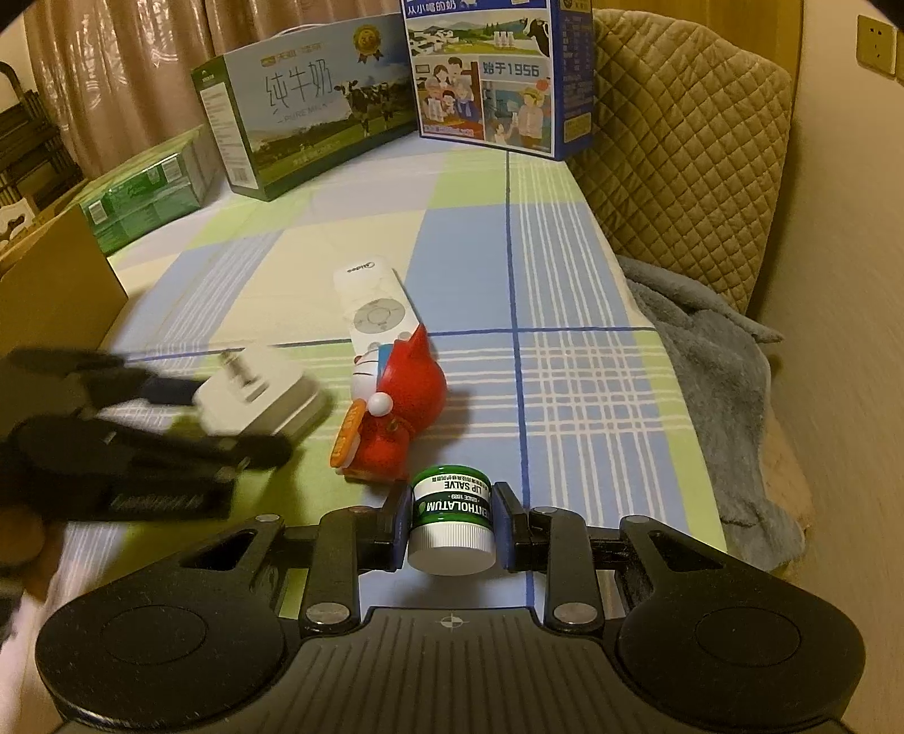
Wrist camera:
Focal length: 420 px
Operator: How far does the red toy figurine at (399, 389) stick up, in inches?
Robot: 1.8 inches.
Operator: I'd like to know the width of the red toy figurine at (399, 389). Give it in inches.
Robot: 1.6 inches.
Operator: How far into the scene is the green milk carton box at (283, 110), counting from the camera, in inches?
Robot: 15.2 inches.
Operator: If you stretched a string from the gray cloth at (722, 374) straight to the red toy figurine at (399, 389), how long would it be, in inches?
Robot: 19.8 inches.
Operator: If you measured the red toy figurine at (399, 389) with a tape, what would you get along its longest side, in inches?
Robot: 2.6 inches.
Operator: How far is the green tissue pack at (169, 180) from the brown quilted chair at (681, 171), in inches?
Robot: 28.5 inches.
